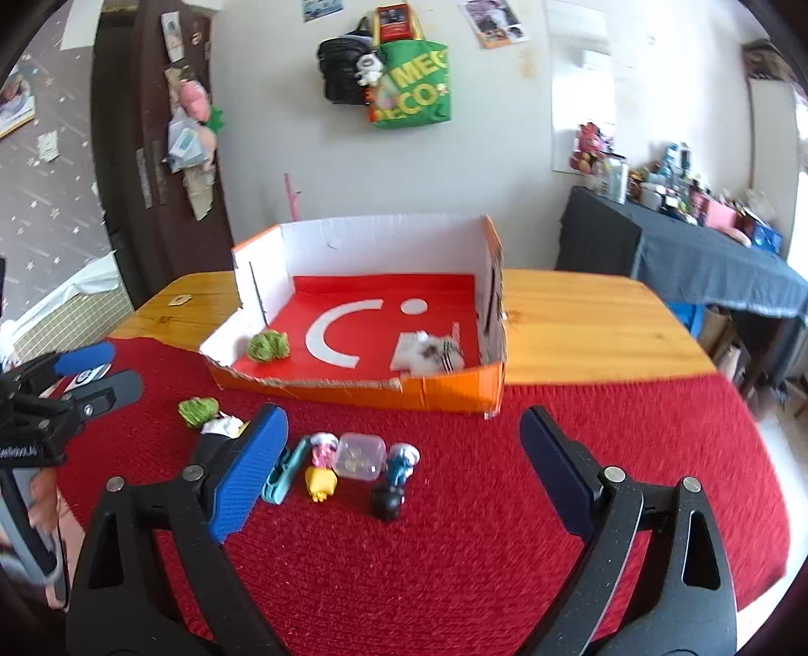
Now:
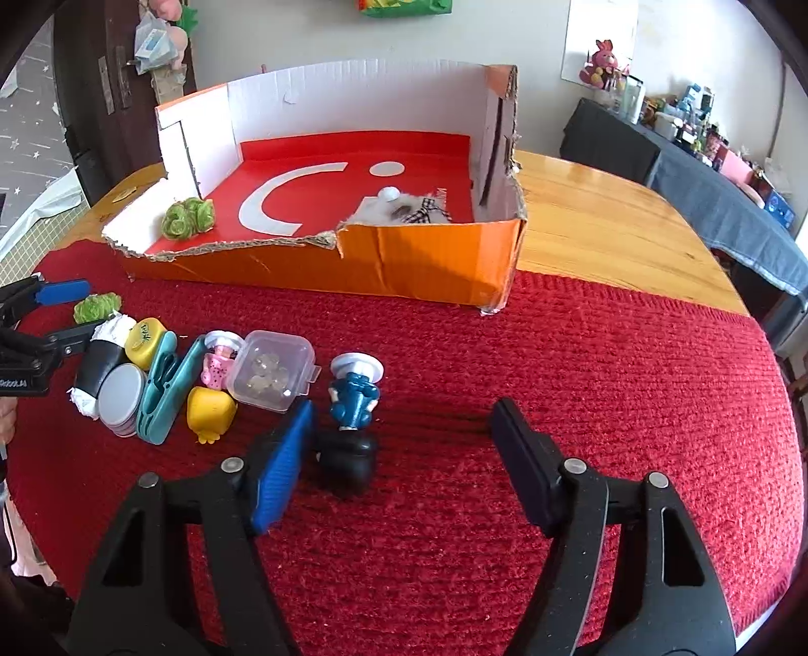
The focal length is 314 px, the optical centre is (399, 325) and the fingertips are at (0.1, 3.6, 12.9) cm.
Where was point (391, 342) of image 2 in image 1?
[430, 438]
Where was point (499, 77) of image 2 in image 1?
[492, 231]
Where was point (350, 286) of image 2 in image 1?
[401, 405]
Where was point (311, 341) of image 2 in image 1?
[383, 440]
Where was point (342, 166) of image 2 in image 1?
[379, 303]
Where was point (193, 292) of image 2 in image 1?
[285, 405]
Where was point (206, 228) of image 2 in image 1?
[284, 355]
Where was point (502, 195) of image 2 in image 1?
[496, 336]
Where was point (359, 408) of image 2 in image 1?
[400, 473]
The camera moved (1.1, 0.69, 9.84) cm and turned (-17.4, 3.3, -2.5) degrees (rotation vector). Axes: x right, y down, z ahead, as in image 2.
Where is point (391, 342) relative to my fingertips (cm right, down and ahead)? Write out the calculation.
Same point in image 1: (430, 438)
Lens distortion: too large to triangulate
Estimated depth ~ 14.4 cm
Right of the camera = (x - centre x) * depth / focal length = (391 - 399) * 14.4 / 314 = -0.4 cm
Down from the camera = (y - centre y) * depth / focal length = (342 - 325) * 14.4 / 314 = 0.8 cm
From the fingertips = (right, down, depth) - fingertips = (-0.4, 0.8, 14.4) - (0.1, 3.6, 12.9) = (-0.5, -2.8, 1.5) cm
Would closing now pinch that exact spot? no
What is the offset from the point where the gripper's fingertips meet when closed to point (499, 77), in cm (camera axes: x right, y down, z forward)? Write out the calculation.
Same point in image 1: (492, 231)
Lens distortion: too large to triangulate
Estimated depth ~ 15.0 cm
Right of the camera ~ 6.5 cm
Down from the camera ~ -16.3 cm
From the fingertips = (right, down, depth) - fingertips = (6.5, -16.3, 15.0) - (0.1, 3.6, 12.9) = (6.4, -19.9, 2.1) cm
Would closing now pinch that exact spot? no
